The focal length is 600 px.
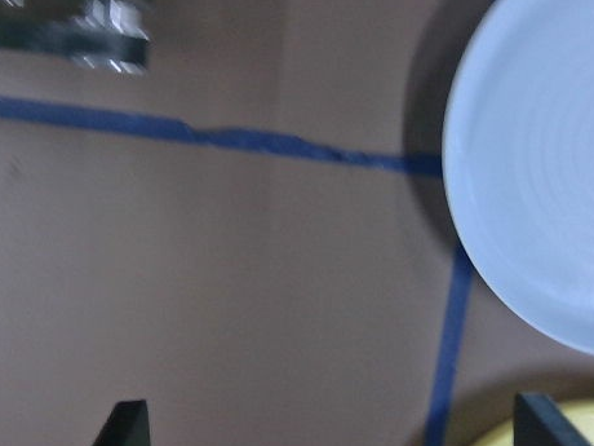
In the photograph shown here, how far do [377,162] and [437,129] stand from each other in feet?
0.102

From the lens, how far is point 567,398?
30.5cm

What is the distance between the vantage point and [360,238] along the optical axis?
28.7cm

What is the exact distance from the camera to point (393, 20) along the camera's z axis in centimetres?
26.4

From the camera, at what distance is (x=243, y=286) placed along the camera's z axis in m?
0.292

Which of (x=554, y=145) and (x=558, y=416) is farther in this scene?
(x=554, y=145)

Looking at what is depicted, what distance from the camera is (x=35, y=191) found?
0.923 feet

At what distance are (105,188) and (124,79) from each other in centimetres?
5.2

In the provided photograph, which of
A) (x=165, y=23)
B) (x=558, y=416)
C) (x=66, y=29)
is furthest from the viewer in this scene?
(x=165, y=23)

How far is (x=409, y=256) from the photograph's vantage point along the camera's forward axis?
0.289 metres

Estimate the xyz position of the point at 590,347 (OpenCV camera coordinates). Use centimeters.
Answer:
(13.7, 5.8, 28.5)

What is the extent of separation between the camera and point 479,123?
271 millimetres

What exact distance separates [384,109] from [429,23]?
4.2cm

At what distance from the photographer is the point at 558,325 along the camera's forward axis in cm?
28.4

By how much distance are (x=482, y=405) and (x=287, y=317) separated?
4.25 inches

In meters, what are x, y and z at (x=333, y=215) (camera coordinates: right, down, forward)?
(0.017, -0.004, 0.285)

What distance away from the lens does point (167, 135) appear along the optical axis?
0.904ft

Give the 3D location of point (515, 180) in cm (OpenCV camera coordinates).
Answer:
(10.1, -2.0, 27.8)

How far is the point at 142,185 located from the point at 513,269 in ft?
0.587

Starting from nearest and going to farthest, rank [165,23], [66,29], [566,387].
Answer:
[66,29] → [165,23] → [566,387]

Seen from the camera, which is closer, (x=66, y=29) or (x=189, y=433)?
(x=66, y=29)

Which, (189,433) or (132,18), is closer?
(132,18)

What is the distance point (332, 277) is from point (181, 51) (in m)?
0.128
